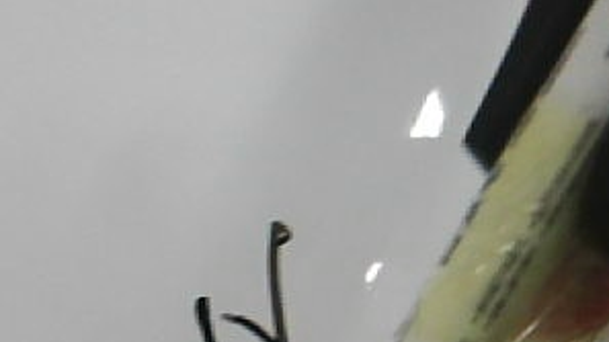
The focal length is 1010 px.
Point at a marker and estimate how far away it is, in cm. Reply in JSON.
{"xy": [493, 275], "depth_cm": 16.3}
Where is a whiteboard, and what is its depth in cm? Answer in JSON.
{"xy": [13, 109], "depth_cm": 33.6}
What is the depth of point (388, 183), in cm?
38.0
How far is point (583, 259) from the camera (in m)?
0.167
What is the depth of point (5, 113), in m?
0.334
